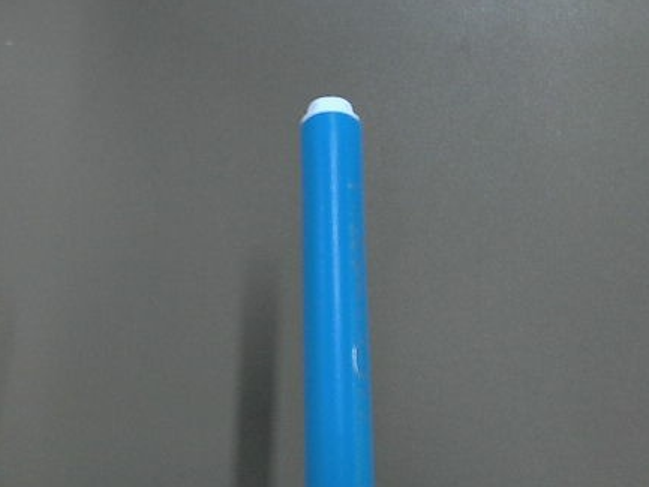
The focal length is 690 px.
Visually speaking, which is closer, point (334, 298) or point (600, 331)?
point (334, 298)

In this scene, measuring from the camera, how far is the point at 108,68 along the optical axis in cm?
30.9

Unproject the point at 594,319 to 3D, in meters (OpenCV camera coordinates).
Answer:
(0.111, 0.031, 0.295)

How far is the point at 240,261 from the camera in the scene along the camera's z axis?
304mm

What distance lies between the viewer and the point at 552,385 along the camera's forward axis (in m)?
0.29

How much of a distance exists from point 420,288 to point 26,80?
20.4cm

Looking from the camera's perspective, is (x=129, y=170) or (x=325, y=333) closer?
(x=325, y=333)

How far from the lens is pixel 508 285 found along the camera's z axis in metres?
0.30

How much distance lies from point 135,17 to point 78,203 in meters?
0.09

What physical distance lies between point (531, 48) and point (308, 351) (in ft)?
0.66

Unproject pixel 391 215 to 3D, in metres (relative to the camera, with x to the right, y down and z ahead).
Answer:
(0.029, -0.012, 0.301)

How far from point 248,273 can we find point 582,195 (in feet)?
0.48

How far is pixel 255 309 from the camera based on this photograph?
30.3 cm

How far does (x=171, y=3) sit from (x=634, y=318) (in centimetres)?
24.2

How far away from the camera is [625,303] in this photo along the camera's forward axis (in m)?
0.29

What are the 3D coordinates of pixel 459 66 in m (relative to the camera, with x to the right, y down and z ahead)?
(0.058, -0.077, 0.300)

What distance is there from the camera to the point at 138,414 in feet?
1.00

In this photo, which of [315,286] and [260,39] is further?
[260,39]

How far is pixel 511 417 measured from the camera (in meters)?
0.30

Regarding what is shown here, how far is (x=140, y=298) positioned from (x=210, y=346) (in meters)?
0.04

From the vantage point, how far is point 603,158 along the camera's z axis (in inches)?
11.65
